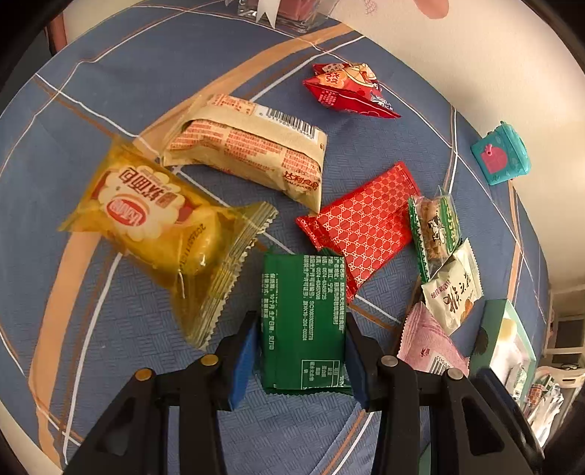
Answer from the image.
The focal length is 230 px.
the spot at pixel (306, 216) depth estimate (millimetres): 137
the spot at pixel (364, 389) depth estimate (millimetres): 65
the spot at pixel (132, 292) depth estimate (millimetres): 106
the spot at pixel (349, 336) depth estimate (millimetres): 96
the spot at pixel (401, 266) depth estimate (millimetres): 162
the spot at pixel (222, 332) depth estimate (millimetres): 116
